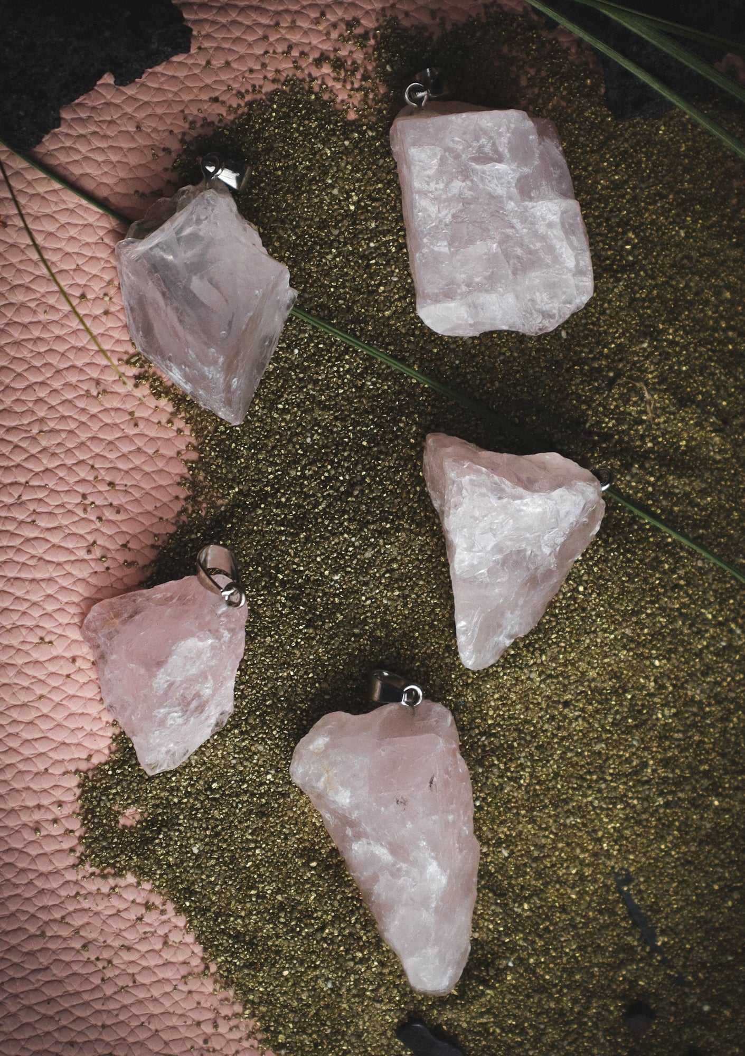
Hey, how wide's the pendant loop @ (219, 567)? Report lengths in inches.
0.2 inches

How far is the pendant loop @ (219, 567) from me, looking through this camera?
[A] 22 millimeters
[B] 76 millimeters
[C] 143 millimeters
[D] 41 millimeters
[C]

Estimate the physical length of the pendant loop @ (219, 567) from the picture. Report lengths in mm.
11 millimeters

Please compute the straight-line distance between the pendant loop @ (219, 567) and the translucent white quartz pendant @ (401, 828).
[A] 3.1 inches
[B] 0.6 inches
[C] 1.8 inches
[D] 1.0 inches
[C]

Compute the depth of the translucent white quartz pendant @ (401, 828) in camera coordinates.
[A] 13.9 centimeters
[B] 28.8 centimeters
[A]

